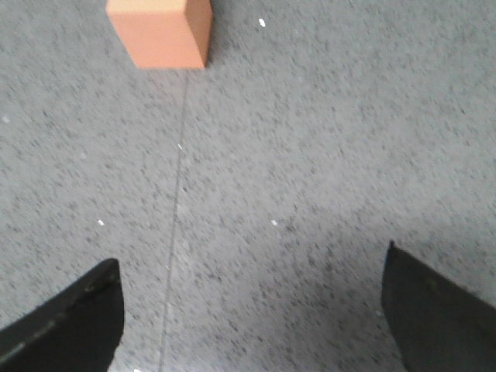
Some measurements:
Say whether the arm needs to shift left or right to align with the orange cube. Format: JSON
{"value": "left"}

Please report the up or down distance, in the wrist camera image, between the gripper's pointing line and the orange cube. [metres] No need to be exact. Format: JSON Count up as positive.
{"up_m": 0.07}

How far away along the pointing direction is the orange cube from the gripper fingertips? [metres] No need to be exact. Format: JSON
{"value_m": 0.21}

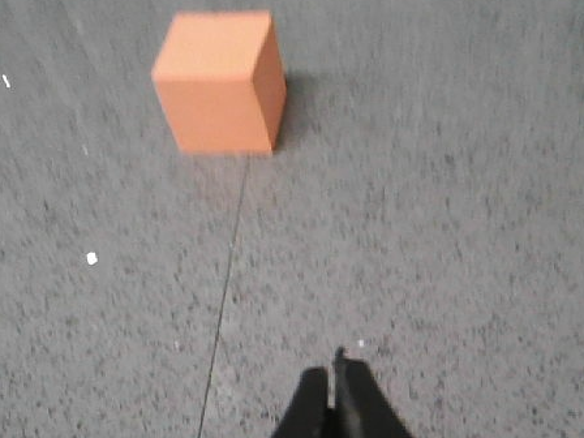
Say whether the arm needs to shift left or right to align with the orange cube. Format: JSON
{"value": "left"}

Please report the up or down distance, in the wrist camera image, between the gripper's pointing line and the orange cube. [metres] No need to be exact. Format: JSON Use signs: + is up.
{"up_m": 0.03}

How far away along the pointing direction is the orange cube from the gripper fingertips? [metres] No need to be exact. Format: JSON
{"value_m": 0.27}

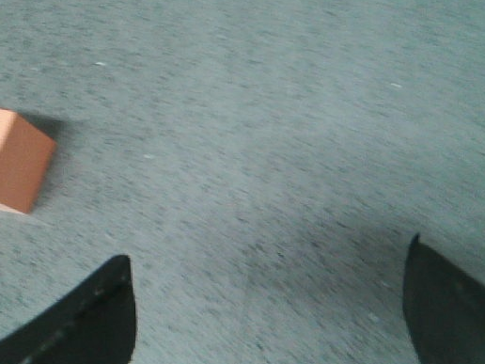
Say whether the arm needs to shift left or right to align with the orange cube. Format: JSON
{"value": "left"}

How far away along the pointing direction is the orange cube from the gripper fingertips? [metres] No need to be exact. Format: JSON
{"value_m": 0.19}

